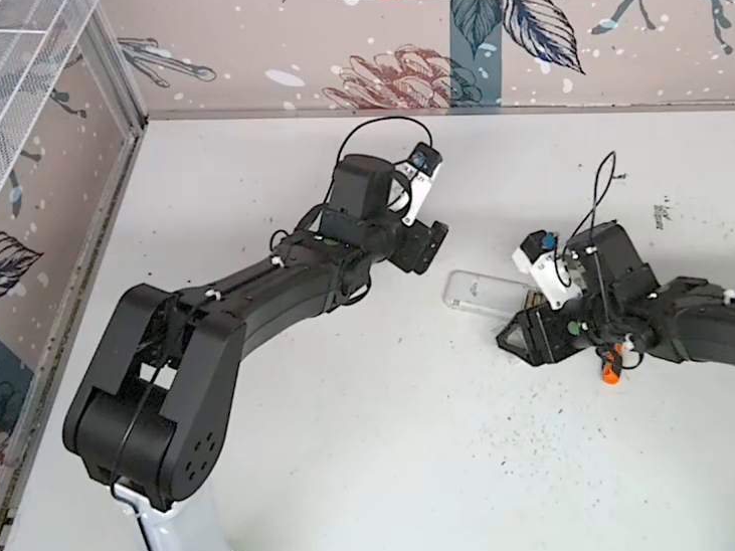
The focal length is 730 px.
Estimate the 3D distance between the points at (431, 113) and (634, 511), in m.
0.71
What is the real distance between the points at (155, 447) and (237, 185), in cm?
70.1
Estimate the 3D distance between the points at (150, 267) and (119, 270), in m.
0.04
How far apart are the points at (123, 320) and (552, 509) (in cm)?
54.9
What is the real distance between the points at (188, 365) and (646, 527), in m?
0.59
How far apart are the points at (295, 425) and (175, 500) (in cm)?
41.8
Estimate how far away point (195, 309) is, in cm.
52.7
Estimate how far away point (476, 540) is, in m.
0.81
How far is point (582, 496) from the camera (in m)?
0.84
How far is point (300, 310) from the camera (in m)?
0.65
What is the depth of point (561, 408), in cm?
90.5
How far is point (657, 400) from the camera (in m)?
0.91
